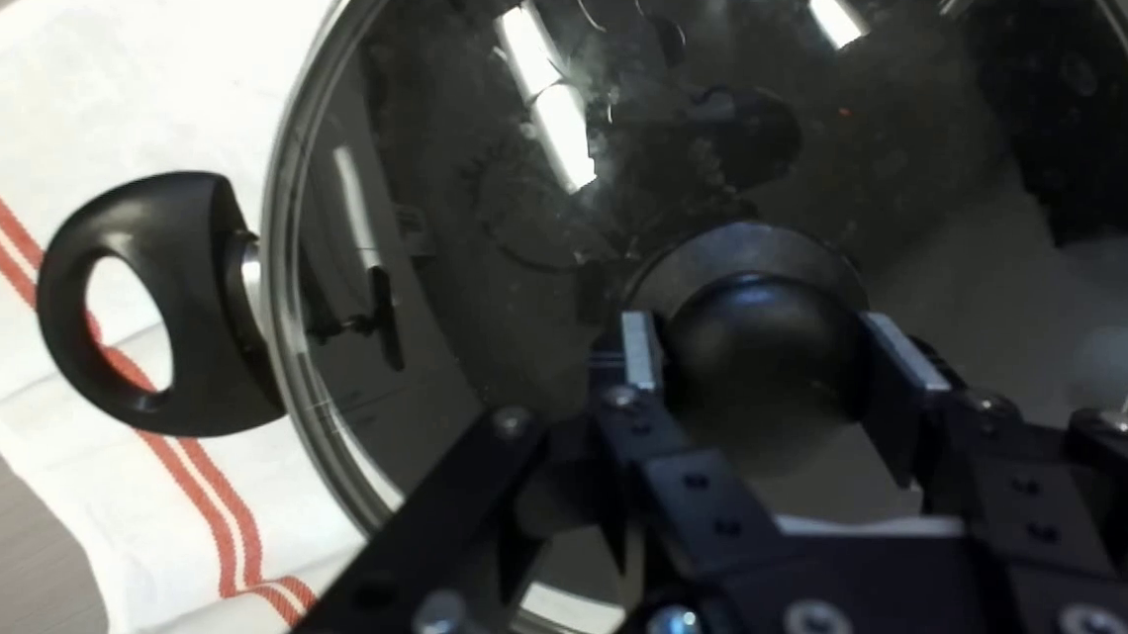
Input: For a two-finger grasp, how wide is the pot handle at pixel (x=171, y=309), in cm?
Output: About 6 centimetres, judging by the image.
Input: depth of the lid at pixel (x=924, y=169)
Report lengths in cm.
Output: Maybe 19 centimetres.
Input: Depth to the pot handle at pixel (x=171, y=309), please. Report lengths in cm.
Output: Estimated at 21 centimetres.
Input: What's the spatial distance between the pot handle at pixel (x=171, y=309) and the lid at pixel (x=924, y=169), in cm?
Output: They're about 22 centimetres apart.
